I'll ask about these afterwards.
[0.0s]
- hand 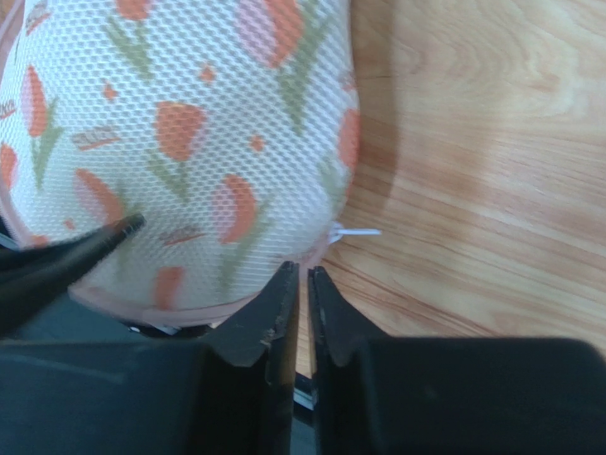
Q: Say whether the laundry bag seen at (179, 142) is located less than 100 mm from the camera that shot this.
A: no
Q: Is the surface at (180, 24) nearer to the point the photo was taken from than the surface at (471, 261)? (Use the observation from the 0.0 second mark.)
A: yes
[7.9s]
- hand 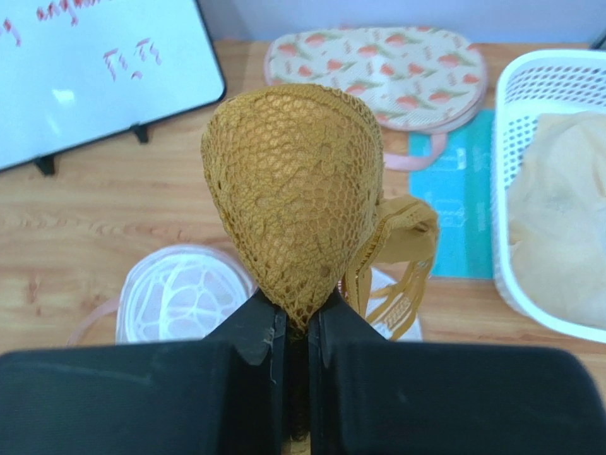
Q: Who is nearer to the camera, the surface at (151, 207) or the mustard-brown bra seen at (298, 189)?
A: the mustard-brown bra seen at (298, 189)
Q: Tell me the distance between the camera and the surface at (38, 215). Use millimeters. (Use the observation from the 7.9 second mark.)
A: 574 mm
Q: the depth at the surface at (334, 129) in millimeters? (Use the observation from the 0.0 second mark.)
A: 154 mm
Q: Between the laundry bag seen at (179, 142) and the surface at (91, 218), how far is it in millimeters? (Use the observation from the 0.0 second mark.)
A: 54 mm
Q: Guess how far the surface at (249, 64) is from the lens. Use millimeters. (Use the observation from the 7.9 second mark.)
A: 645 mm
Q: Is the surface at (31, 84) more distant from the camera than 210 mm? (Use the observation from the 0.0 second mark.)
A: no
